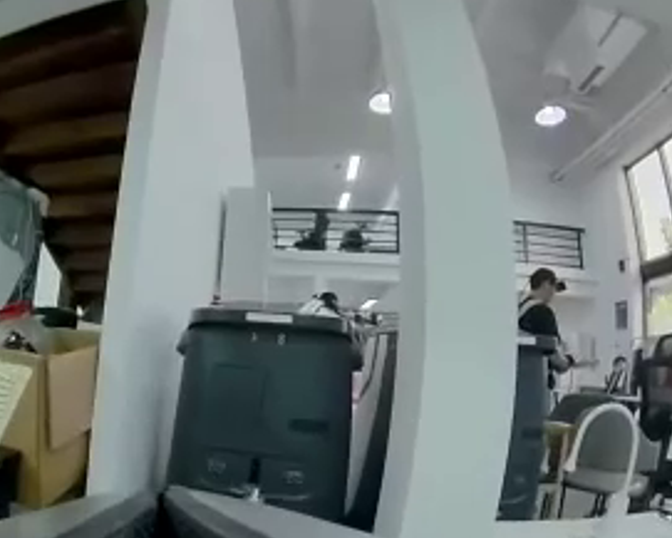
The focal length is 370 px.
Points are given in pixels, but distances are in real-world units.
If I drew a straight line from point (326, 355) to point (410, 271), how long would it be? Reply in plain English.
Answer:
Measured in 3D, the distance from point (326, 355) to point (410, 271) is 35.8 cm.
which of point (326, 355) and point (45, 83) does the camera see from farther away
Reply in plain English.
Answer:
Of point (326, 355) and point (45, 83), the one with the larger depth is point (45, 83).
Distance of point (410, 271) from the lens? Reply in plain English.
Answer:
As far as I can tell, point (410, 271) is 102.4 cm from the camera.
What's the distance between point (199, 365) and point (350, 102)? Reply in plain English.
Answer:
Between point (199, 365) and point (350, 102), the distance is 481.6 cm.
